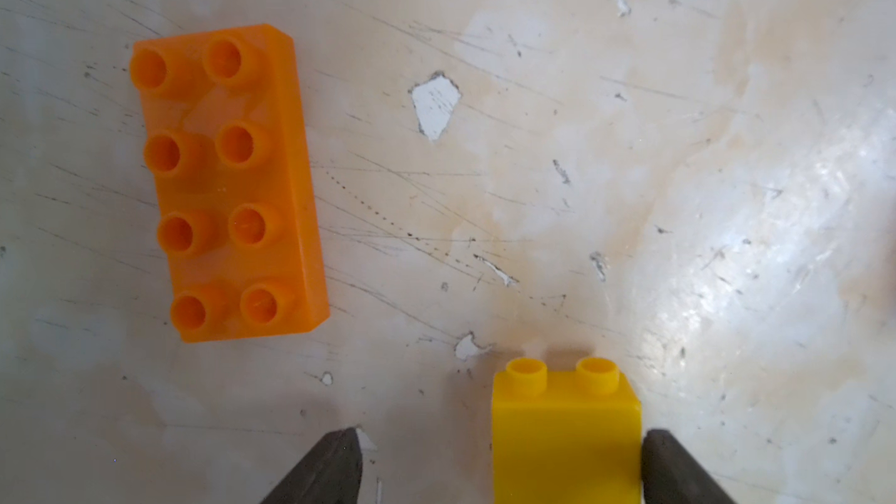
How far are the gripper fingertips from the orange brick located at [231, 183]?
3.2 in
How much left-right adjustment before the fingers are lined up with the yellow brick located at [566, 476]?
Right by 0.6 in
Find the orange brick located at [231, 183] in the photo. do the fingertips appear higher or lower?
Lower
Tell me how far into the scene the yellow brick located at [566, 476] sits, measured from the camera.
3.4 in
